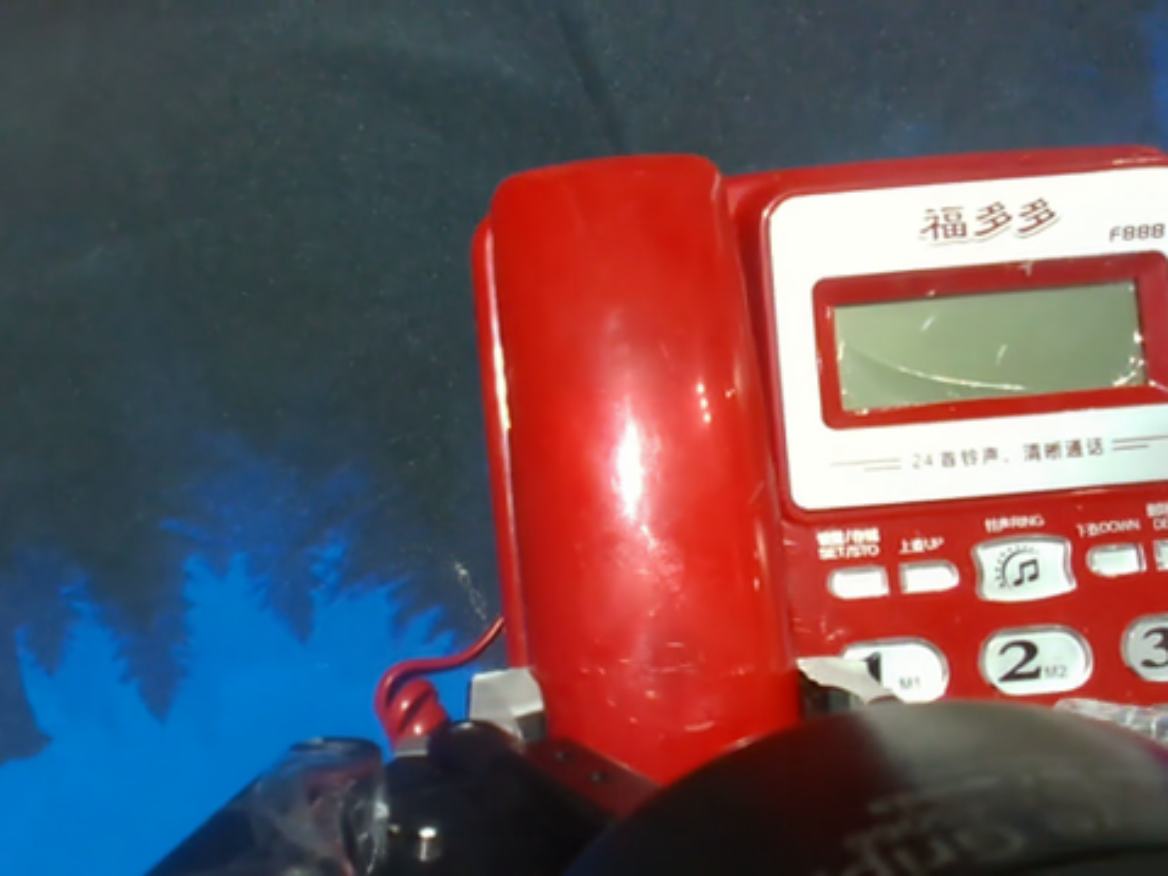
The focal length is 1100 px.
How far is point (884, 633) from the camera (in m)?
0.233
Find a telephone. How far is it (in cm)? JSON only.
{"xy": [857, 397], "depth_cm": 23.6}
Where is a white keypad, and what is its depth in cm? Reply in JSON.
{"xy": [1035, 658], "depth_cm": 23.2}
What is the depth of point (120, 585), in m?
0.283
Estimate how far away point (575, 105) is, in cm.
31.5
